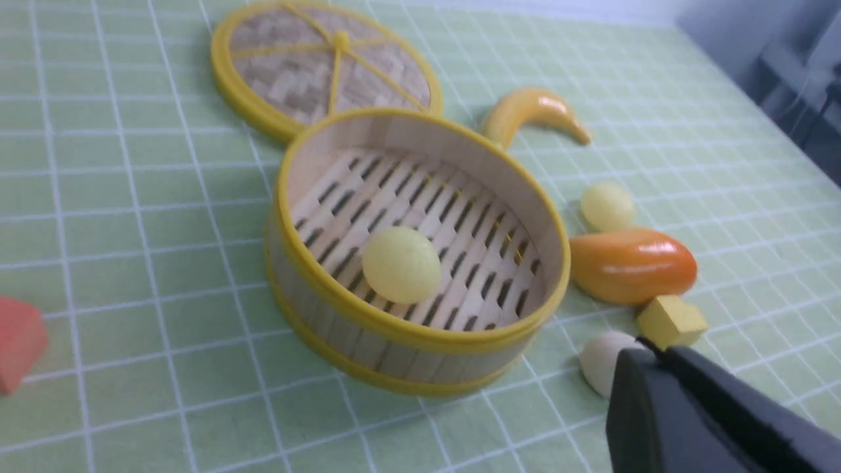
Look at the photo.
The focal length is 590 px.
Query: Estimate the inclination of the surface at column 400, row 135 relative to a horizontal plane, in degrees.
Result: 86°
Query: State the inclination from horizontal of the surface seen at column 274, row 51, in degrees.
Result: 12°
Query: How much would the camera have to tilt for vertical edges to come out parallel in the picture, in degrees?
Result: 43°
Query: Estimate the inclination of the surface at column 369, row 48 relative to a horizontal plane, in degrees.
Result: 12°
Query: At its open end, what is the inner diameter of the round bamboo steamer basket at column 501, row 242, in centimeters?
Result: 21.5 centimetres
